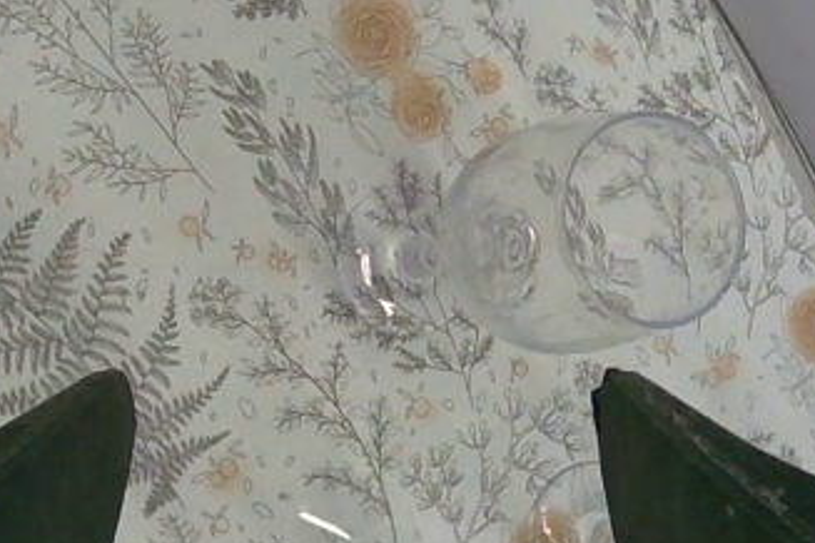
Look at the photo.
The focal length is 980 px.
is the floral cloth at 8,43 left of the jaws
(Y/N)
Y
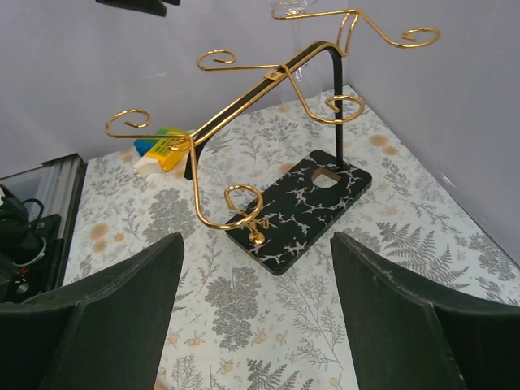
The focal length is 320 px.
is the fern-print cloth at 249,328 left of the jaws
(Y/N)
Y
